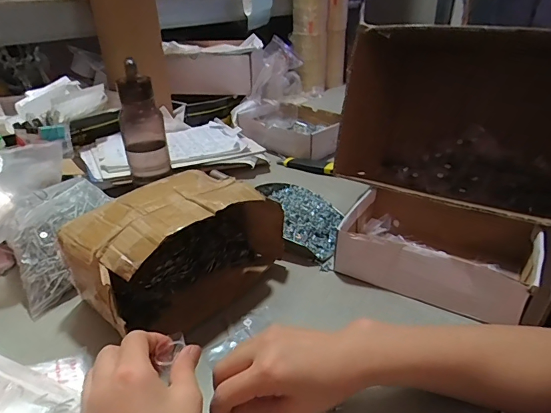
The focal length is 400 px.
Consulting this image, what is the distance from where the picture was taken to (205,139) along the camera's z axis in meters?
0.882

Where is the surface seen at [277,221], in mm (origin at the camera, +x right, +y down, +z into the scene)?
(2, 20, 535)

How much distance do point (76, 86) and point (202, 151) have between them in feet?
1.243

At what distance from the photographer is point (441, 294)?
472 mm

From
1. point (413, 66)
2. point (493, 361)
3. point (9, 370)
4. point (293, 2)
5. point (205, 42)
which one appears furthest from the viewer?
point (293, 2)

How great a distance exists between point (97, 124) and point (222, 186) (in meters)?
0.508

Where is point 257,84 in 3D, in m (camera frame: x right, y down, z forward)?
(-0.046, -0.320, 1.042)

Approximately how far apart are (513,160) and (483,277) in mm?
342

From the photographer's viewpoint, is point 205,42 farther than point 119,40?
Yes

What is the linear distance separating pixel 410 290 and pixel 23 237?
495 millimetres

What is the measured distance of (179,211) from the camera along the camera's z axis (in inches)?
17.03

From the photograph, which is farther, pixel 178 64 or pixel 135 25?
pixel 178 64

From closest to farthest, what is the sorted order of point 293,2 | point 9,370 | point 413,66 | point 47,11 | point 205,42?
point 9,370 < point 413,66 < point 47,11 < point 205,42 < point 293,2

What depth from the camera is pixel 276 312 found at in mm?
480

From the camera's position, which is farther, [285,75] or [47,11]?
[285,75]

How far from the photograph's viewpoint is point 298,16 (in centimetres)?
127.2

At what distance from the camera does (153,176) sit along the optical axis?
67.7 centimetres

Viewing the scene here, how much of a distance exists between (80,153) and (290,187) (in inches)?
18.75

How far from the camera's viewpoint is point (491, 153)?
68.9 cm

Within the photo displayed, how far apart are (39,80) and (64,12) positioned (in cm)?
21.7

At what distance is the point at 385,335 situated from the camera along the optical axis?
0.346 meters

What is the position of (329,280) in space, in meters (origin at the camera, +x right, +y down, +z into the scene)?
(0.072, 0.099, 0.530)

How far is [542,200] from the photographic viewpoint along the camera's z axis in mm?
604
